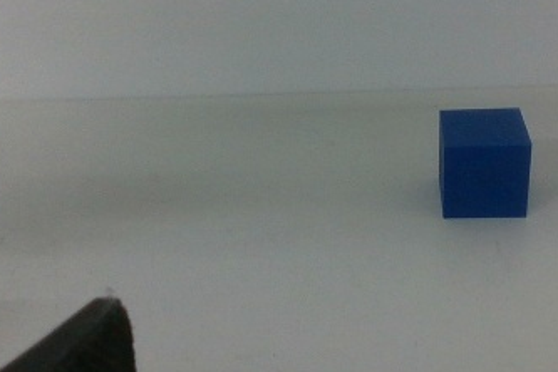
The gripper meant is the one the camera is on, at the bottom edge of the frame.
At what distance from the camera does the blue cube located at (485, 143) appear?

about 43.1 centimeters

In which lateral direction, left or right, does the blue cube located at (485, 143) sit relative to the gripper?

right

